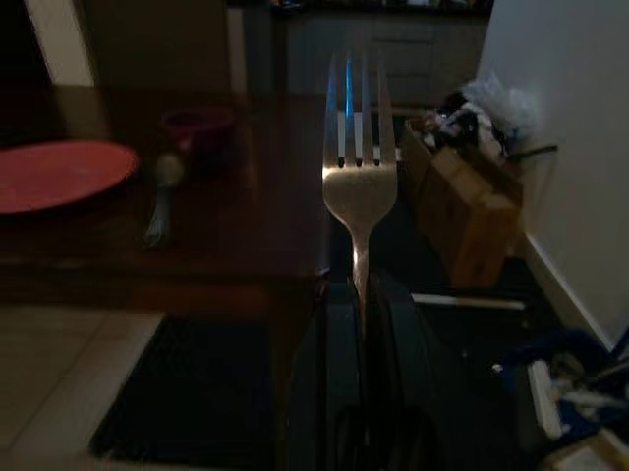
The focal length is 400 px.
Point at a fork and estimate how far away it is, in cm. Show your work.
Pixel: (359, 185)
Endpoints: (323, 194), (396, 194)
Apparent size = 396 - 323 = 73 px
Actual size ≈ 2.2 cm
Distance from the camera = focal length * actual size / apparent size = 400 * 2.2 / 73 = 12.1 cm
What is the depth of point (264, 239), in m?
0.395
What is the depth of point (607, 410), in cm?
90.9
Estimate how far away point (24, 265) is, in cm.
35.5
